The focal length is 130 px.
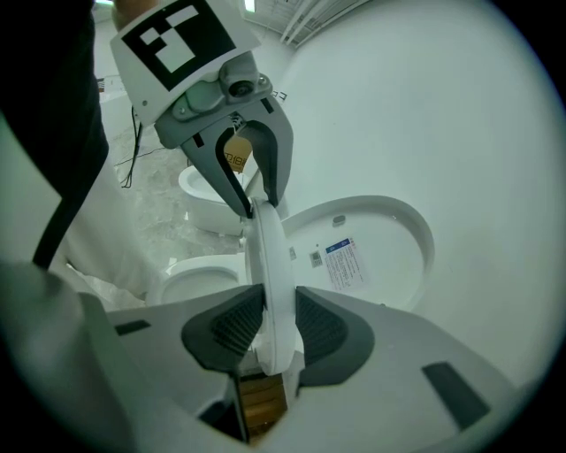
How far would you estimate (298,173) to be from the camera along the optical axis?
87.7 cm

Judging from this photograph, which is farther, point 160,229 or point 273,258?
point 160,229

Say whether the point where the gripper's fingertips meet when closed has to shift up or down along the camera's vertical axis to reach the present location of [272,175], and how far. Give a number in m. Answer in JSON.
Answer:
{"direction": "up", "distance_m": 0.102}

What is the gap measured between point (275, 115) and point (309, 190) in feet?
2.150

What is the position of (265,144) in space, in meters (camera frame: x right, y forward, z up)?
(-0.016, 0.132, 0.083)

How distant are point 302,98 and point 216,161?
1594 mm

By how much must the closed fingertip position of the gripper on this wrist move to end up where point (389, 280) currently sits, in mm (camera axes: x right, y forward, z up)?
(270, 148, -91)

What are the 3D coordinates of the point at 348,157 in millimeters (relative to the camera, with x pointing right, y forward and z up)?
(296, 512, 277)

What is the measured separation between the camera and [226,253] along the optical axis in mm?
1009

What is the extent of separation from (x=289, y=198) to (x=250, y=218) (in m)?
0.800

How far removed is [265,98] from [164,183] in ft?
4.908

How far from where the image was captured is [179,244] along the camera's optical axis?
33.22 inches

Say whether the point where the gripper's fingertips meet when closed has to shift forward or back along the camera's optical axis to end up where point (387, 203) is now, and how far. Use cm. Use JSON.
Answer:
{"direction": "forward", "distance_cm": 17.9}

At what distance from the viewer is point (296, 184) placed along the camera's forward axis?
2.870 ft

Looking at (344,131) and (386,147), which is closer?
(386,147)

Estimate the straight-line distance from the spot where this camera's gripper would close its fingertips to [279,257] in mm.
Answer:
24

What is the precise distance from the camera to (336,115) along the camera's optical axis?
2.008ft

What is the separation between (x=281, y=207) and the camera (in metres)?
1.011

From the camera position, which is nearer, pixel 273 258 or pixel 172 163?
pixel 273 258

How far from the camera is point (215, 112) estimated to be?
8.0cm

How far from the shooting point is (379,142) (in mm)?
381

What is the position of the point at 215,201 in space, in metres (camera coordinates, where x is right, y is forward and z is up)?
(-0.397, 0.757, 0.122)

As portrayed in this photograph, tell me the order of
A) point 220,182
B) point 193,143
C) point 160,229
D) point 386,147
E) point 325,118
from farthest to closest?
1. point 160,229
2. point 325,118
3. point 386,147
4. point 220,182
5. point 193,143

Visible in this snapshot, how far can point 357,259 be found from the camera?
33.1 cm

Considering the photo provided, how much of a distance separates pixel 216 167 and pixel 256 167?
616 millimetres

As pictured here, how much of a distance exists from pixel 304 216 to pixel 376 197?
228mm

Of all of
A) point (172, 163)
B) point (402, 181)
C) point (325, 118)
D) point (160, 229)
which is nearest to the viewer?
point (402, 181)
